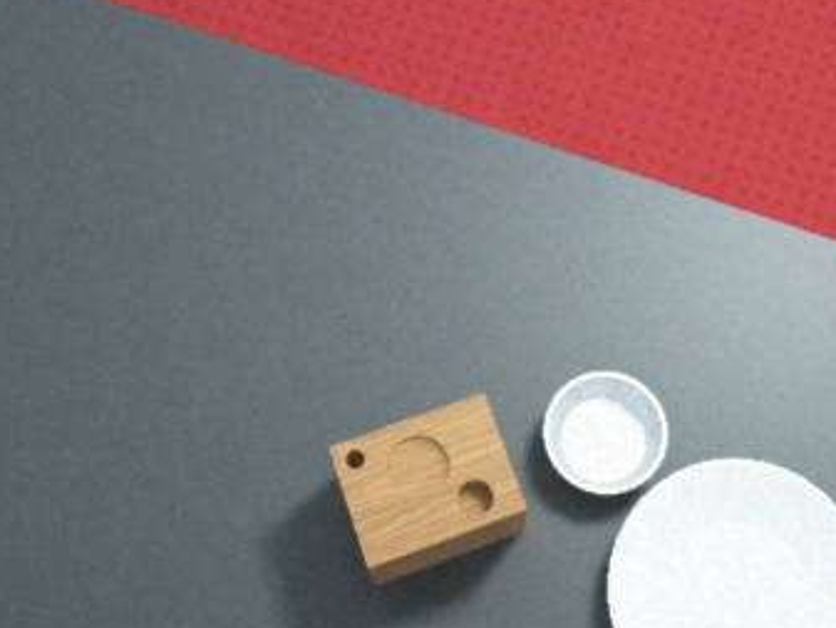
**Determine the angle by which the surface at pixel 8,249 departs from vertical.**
approx. 90 degrees

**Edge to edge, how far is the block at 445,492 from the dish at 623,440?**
approx. 0.030 m

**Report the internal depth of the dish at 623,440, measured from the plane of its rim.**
approx. 0.023 m

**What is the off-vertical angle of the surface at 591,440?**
approx. 90 degrees

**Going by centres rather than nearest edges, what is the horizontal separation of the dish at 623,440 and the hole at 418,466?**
approx. 0.125 m

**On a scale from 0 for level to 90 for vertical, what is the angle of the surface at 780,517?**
approx. 28 degrees

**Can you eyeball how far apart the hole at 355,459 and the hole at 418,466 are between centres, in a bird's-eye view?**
approx. 0.040 m

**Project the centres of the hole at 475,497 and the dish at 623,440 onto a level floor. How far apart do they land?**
approx. 0.100 m

